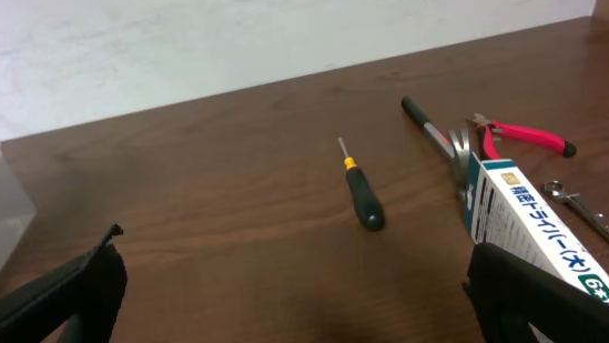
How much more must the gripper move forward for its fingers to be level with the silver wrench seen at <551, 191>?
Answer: 19.0 cm
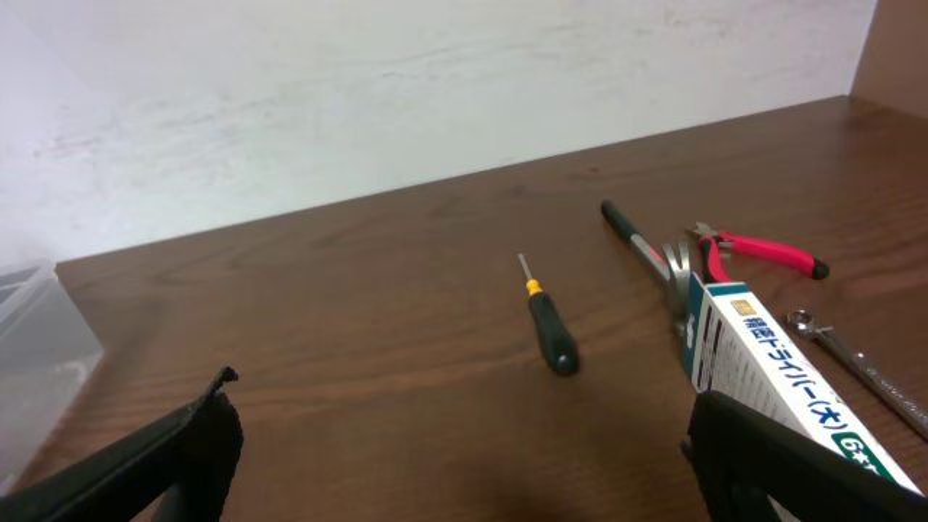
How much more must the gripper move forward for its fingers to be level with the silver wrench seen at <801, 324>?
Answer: 19.0 cm
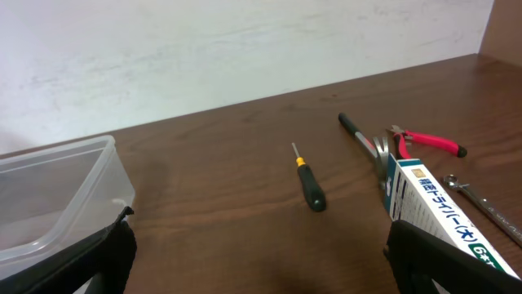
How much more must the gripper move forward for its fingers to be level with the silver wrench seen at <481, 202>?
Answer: 15.4 cm
